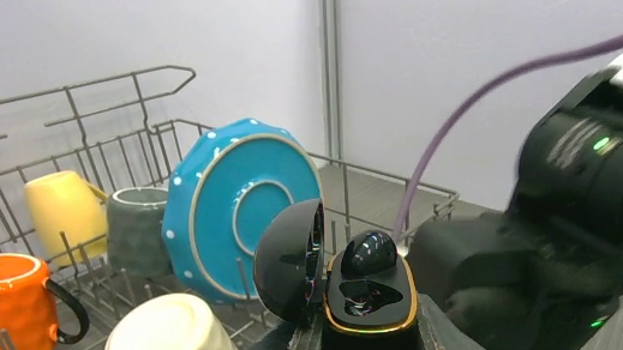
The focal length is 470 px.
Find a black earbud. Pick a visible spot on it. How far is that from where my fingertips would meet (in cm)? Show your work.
Where the fingertips would meet: at (369, 302), depth ≈ 14.9 cm
Black earbud: at (370, 254), depth ≈ 12.8 cm
Ahead = object depth − fingertip depth = 12.8 − 14.9 = -2.1 cm
Right of the fingertips ≈ 0.1 cm
Down from the fingertips ≈ -1.6 cm
Straight-line distance = √(ahead² + right² + down²) = √((-2.1)² + 0.1² + (-1.6)²) = 2.6 cm
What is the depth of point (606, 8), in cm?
65.7
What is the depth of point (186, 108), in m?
0.740
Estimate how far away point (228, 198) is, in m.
0.444
